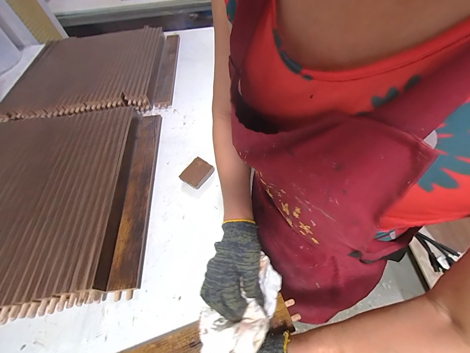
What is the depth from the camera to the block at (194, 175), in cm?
50.1
